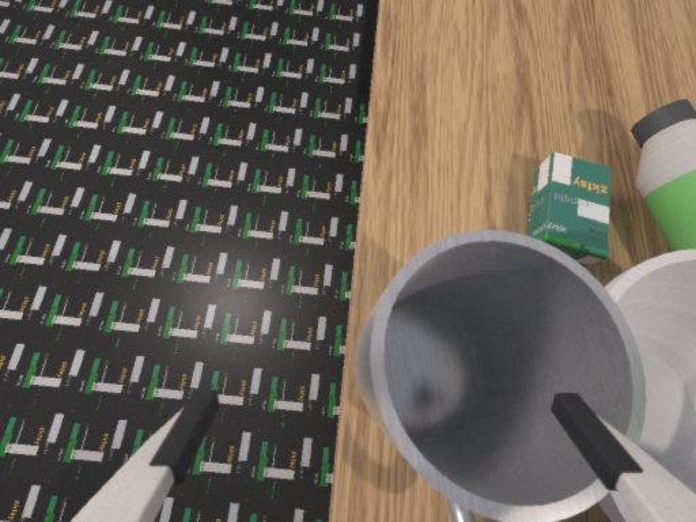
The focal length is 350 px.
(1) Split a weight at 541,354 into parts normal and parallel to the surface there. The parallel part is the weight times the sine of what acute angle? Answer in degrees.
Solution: 88
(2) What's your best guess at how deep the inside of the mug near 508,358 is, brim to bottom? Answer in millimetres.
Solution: 86
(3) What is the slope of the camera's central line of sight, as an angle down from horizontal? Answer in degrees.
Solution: 72
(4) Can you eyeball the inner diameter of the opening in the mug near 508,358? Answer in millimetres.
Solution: 73
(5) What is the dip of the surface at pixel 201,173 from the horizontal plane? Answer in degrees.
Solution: 0
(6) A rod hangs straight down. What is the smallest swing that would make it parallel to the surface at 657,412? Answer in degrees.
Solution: 90
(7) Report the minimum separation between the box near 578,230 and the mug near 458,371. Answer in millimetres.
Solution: 58
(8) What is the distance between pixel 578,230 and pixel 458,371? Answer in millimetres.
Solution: 107
